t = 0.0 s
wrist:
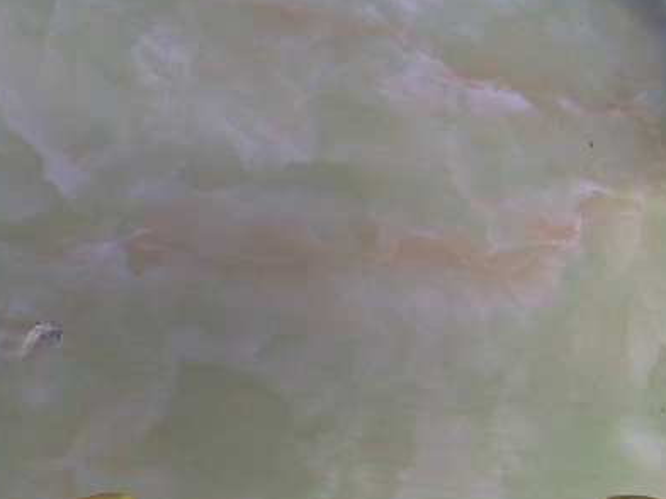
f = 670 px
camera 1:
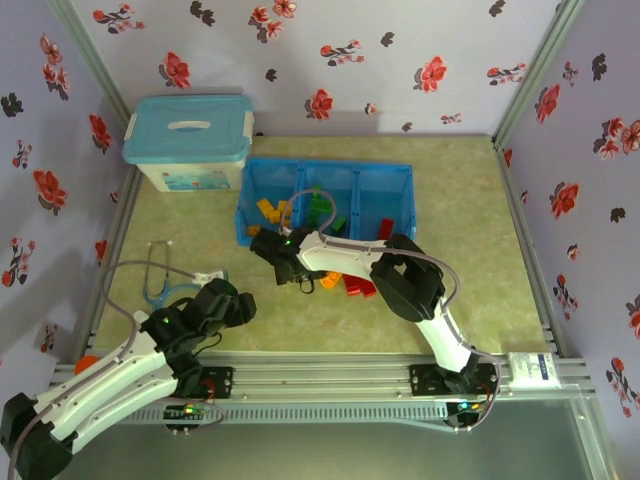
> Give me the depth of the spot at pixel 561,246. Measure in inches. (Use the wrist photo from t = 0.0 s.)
6.7 in
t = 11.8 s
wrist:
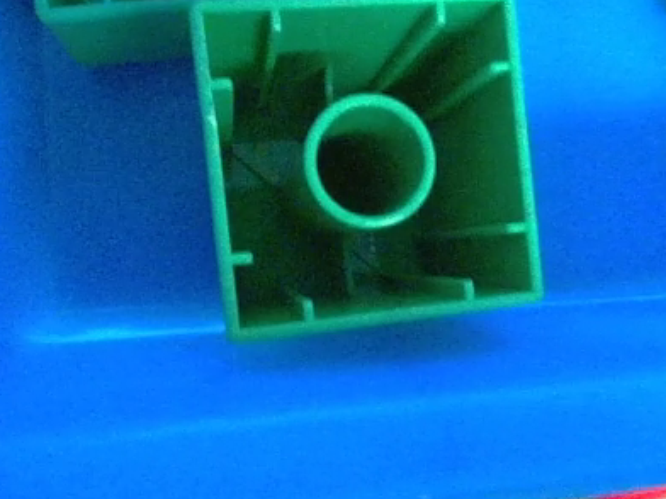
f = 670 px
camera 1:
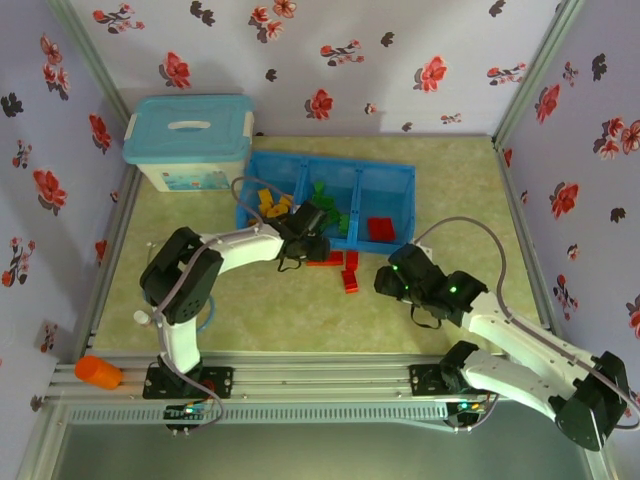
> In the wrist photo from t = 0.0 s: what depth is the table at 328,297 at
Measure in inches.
6.0 in
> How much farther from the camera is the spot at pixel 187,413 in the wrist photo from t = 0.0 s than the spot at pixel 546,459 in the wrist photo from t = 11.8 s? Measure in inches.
3.2 in
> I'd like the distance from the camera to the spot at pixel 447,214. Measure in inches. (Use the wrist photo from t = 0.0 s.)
6.4 in
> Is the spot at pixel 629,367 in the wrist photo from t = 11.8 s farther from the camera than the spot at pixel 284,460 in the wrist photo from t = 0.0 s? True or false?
false
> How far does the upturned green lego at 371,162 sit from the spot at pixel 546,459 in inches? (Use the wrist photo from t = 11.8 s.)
1.7 in
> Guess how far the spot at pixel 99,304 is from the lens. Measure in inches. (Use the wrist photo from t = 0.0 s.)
5.5 in
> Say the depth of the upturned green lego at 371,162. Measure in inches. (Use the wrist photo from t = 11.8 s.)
3.4 in
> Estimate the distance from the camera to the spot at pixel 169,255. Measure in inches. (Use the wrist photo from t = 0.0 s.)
5.7 in
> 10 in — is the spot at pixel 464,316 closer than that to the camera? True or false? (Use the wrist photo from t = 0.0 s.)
true
